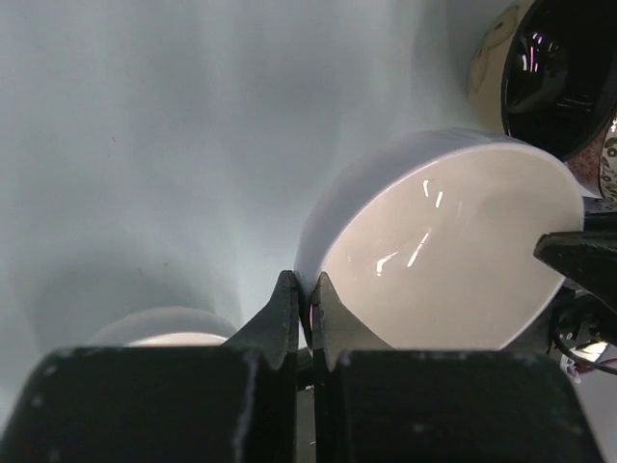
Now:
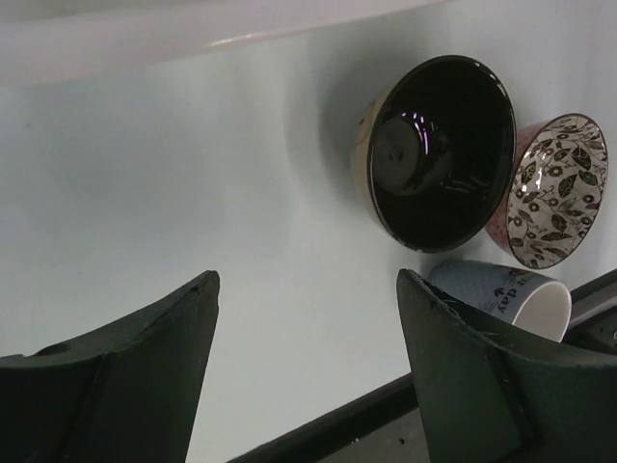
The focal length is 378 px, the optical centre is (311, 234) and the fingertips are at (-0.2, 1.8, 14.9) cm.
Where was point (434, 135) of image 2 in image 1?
[550, 55]
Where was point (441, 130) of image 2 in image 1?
[562, 49]
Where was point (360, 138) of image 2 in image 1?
[492, 43]
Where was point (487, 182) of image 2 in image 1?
[591, 102]
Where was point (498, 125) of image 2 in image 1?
out of view
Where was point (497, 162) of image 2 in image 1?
[606, 77]
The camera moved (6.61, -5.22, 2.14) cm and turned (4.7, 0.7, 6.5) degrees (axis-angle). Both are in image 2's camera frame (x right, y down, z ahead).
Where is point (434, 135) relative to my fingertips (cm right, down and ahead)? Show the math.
In image 1: (550, 55)
Lens distortion: small
With the camera's turn undone = (550, 55) rotated by (-4.7, -0.7, -6.5) degrees = (516, 69)
Parallax in x = 516 − 434 = 82 px
Pixels from centre = 516 − 311 = 205 px
Depth = (focal length × move right − pixels from centre × move ahead) / parallax = (378 × 6.61 − 205 × 2.14) / 82 = (2498.58 − 438.7) / 82 = 2059.88 / 82 = 25.1 cm
Right of the camera = (x − centre x) × depth / focal length = (434 − 311) × 25.1 / 378 = 8.2 cm
Down from the camera = (y − centre y) × depth / focal length = (135 − 234) × 25.1 / 378 = -6.6 cm
From the fingertips = (right, down, depth) − fingertips = (8.2, -6.6, 25.1) − (-0.2, 1.8, 14.9) = (8.4, -8.4, 10.2) cm
Would the fingertips close on that exact spot? no
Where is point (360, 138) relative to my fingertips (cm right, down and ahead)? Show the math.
In image 1: (492, 43)
Lens distortion: small
With the camera's turn undone = (492, 43) rotated by (-4.7, -0.7, -6.5) degrees = (460, 63)
Parallax in x = 460 − 360 = 100 px
Pixels from centre = 460 − 311 = 149 px
Depth = (focal length × move right − pixels from centre × move ahead) / parallax = (378 × 6.61 − 149 × 2.14) / 100 = (2498.58 − 318.86) / 100 = 2179.72 / 100 = 21.8 cm
Right of the camera = (x − centre x) × depth / focal length = (360 − 311) × 21.8 / 378 = 2.8 cm
Down from the camera = (y − centre y) × depth / focal length = (138 − 234) × 21.8 / 378 = -5.5 cm
From the fingertips = (right, down, depth) − fingertips = (2.8, -5.5, 21.8) − (-0.2, 1.8, 14.9) = (3.0, -7.3, 6.9) cm
Would the fingertips close on that exact spot? no
